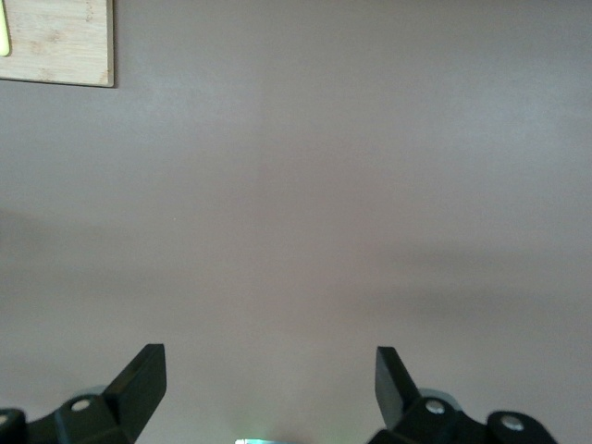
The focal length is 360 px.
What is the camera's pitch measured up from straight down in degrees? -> 11
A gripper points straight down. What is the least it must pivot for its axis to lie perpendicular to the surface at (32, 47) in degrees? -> 2
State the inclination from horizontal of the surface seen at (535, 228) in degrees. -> 0
